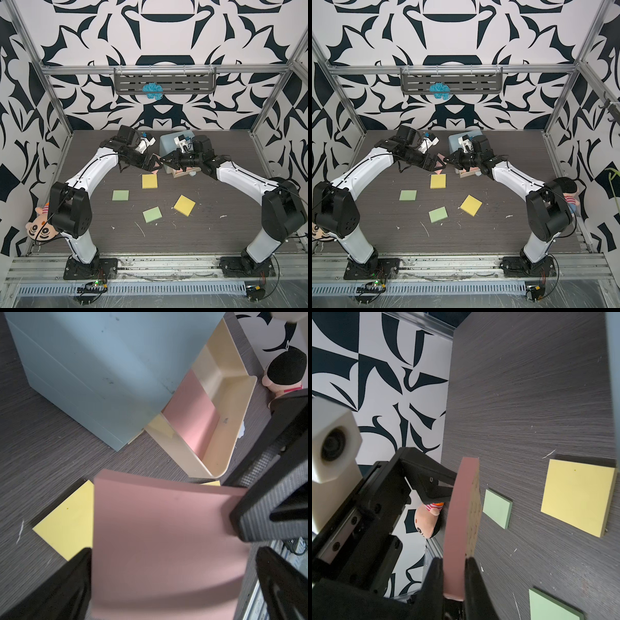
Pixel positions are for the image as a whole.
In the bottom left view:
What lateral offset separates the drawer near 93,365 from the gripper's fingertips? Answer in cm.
left: 5.8

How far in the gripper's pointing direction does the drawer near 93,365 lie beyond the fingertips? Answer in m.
0.081

